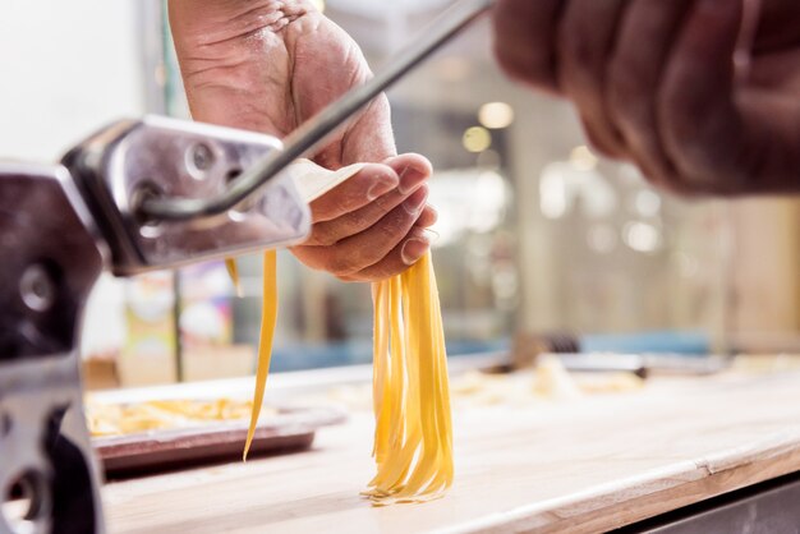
camera-to-wooden tray distance (metres) ... 1.60
